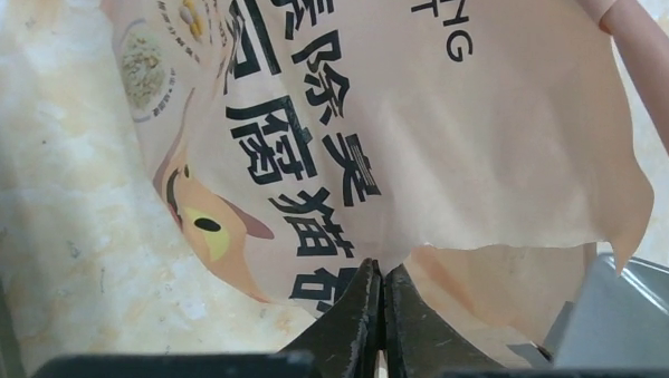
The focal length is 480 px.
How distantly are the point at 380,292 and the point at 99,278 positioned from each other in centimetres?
23.6

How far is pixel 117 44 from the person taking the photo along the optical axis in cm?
28.5

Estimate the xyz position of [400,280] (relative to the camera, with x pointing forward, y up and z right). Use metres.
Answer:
(0.123, -0.024, 0.017)

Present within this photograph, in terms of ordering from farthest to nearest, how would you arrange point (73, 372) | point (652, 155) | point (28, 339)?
point (652, 155) > point (28, 339) > point (73, 372)

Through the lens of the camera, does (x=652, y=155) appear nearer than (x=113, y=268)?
No

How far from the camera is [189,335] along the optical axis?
0.986ft

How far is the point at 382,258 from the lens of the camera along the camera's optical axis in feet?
0.474

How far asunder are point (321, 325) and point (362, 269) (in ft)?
0.142

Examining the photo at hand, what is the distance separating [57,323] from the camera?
0.956 ft

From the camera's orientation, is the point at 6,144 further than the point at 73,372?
Yes

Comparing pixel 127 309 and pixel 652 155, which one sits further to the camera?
pixel 652 155

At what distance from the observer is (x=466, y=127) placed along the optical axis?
12.8cm

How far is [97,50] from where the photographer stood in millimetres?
305

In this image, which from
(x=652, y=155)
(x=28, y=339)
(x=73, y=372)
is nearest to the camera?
(x=73, y=372)

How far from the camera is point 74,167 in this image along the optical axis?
299mm

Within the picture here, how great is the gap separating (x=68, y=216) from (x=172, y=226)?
5.8cm

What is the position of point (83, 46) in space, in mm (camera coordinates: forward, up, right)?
(305, 84, -148)

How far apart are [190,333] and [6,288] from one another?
0.341 ft

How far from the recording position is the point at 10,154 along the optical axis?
11.61 inches

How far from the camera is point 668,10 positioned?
369 mm

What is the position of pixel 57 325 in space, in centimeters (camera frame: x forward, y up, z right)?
(29.1, -7.9, -16.0)

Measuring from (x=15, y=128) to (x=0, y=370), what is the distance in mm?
137

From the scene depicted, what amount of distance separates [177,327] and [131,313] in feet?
0.090
